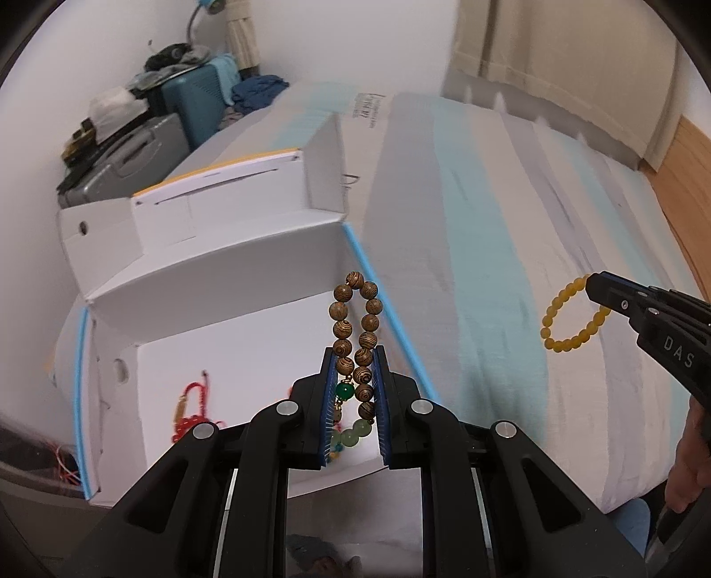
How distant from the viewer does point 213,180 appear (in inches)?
16.12

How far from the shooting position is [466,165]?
617 millimetres

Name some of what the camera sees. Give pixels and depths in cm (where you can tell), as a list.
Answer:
- brown wooden bead bracelet (356, 320)
- open white box (249, 311): 34.4 cm

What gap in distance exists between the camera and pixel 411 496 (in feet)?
0.754

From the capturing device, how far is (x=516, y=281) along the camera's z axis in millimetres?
393

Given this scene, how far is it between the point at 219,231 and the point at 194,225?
0.169 feet

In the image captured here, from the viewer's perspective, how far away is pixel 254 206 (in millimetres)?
455

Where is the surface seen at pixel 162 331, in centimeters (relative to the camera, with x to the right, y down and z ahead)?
(-25.9, 5.3, 30.4)

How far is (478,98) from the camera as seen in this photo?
87.4cm

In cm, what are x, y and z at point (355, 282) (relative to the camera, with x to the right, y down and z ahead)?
(0.1, -0.4, 12.0)

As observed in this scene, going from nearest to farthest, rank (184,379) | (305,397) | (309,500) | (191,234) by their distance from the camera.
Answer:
1. (305,397)
2. (309,500)
3. (184,379)
4. (191,234)

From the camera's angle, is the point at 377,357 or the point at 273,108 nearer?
the point at 377,357

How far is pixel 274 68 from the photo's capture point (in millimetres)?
883

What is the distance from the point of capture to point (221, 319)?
335 millimetres

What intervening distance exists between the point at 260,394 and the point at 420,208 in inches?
16.40

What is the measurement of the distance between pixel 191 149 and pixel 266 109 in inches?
12.48

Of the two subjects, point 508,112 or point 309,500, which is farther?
point 508,112

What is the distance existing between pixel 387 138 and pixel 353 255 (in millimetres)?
583
